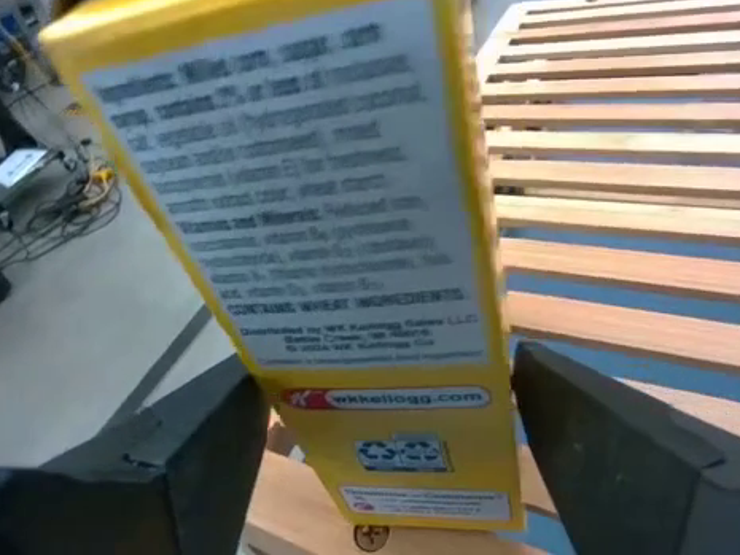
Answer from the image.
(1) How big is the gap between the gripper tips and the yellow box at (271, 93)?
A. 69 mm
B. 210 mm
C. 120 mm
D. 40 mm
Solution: A. 69 mm
